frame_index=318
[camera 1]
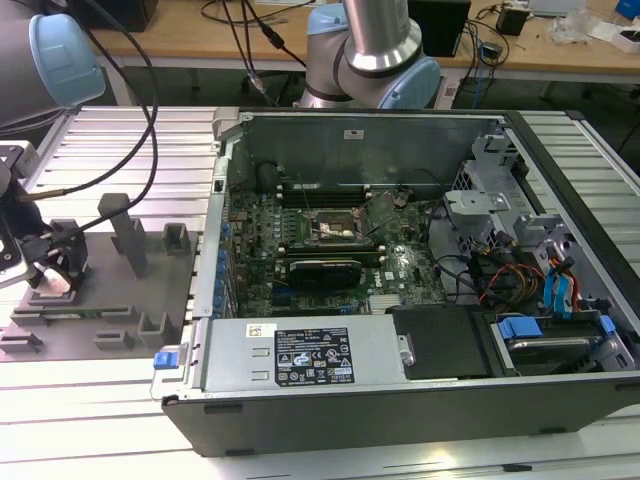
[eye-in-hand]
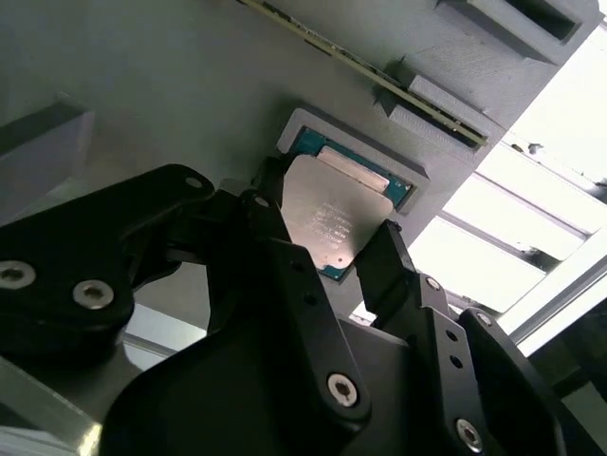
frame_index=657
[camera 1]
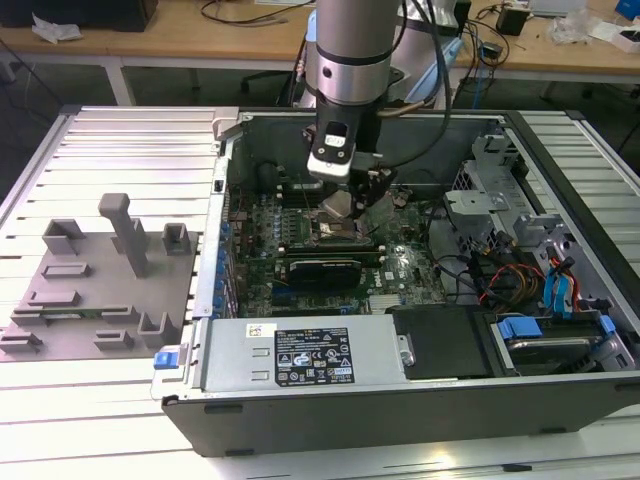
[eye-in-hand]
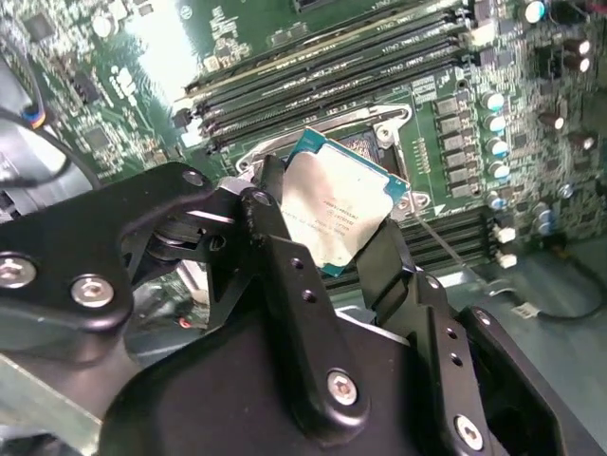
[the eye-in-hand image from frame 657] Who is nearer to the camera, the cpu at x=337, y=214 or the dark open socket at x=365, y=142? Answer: the cpu
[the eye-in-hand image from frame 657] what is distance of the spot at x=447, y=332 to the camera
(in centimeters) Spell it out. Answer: nine centimetres
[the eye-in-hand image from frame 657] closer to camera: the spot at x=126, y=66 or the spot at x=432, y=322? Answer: the spot at x=432, y=322
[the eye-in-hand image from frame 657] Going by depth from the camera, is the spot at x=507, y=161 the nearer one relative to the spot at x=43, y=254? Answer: no
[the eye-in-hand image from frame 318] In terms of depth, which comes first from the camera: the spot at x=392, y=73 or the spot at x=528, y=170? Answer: the spot at x=392, y=73
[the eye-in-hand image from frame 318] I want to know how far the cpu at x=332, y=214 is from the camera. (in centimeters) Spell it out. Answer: fourteen centimetres
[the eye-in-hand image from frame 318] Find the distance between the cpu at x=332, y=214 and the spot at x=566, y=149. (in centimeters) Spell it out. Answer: ten centimetres
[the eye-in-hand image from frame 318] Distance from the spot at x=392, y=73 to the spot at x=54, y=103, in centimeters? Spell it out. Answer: thirteen centimetres
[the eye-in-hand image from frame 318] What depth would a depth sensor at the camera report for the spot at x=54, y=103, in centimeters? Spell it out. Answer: fourteen centimetres
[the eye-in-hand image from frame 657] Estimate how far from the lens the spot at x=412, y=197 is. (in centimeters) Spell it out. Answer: twenty-three centimetres
